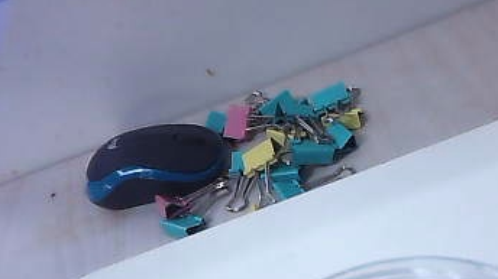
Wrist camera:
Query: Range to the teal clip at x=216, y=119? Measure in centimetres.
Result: 48.4 centimetres or so.
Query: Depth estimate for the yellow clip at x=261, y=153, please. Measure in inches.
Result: About 16.4 inches from the camera.
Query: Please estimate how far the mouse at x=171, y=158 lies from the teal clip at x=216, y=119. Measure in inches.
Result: 2.6 inches
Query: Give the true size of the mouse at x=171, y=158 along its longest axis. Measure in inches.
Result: Roughly 3.8 inches at its longest.
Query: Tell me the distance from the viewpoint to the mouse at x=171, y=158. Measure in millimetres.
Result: 430 millimetres.
